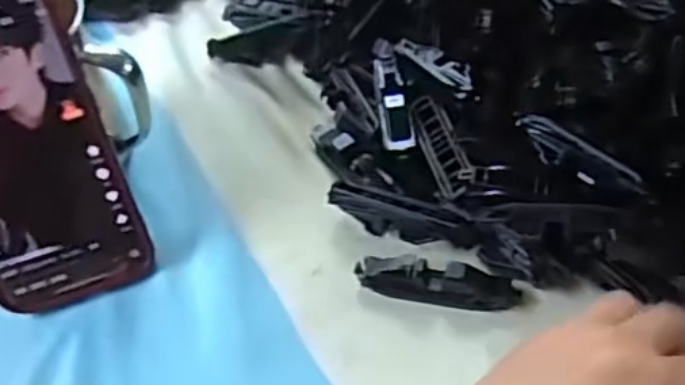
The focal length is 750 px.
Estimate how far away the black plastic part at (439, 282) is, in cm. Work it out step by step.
Edges: (354, 270), (524, 295)
Physical size ≈ 8.5 cm
Apparent size = √((524 - 354)² + (295 - 270)²) = 172 px
Distance = focal length × physical size / apparent size = 750 × 8.5 / 172 = 37.1 cm
